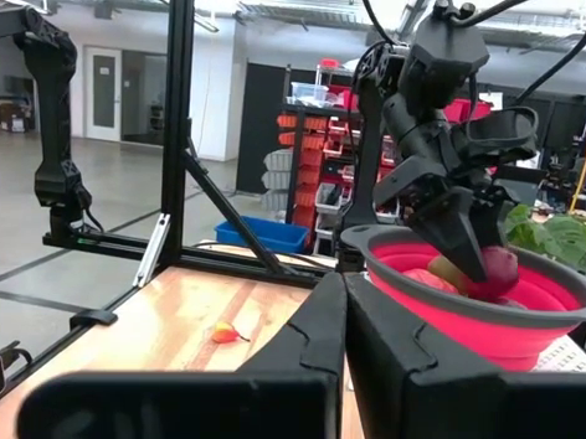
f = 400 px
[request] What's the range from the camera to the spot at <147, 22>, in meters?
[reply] 5.37 meters
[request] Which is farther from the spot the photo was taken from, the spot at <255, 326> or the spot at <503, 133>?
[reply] the spot at <255, 326>
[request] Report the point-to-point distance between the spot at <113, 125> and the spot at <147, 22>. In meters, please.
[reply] 1.48 meters
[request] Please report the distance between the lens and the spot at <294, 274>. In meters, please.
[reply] 0.79 meters
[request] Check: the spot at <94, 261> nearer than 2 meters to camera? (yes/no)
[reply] no
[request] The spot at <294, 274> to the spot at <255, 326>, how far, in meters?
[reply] 0.19 meters
